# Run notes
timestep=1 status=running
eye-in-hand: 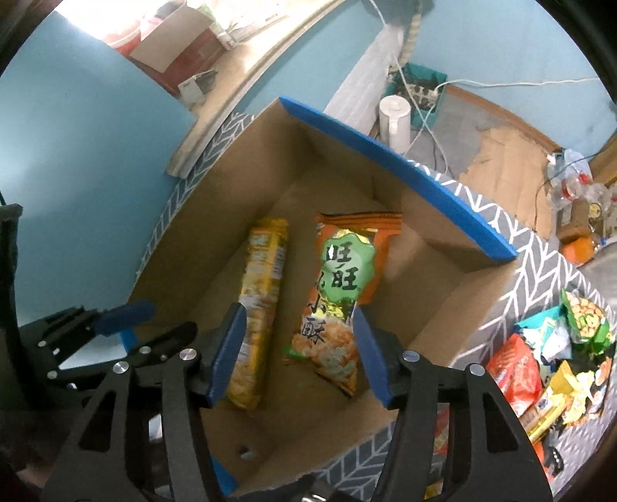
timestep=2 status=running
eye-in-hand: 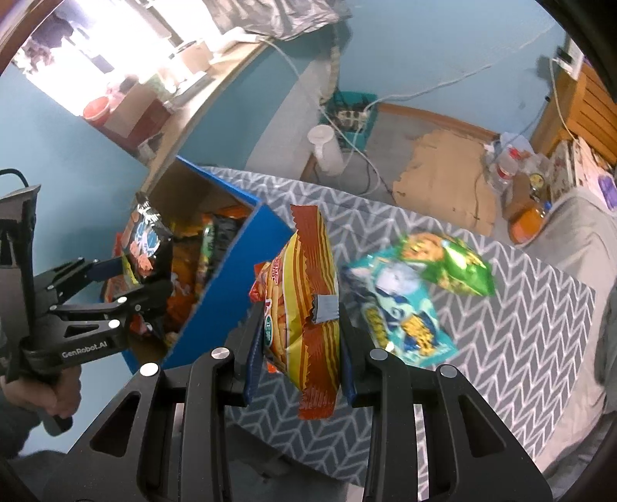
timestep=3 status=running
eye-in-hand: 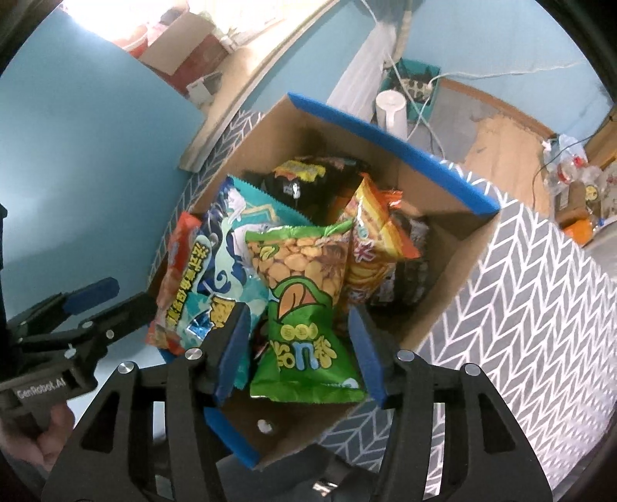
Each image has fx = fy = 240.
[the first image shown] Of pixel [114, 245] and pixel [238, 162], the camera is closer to pixel [238, 162].
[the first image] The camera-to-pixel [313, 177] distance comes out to 271 mm.
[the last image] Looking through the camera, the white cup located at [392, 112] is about 732 mm away.
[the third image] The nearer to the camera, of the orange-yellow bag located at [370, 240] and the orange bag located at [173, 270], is the orange-yellow bag.
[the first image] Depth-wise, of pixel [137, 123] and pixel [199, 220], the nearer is pixel [199, 220].
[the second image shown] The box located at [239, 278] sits 277 mm from the camera.
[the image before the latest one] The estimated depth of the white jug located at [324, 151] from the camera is 955 mm.
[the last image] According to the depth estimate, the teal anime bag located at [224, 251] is 184 mm from the camera.
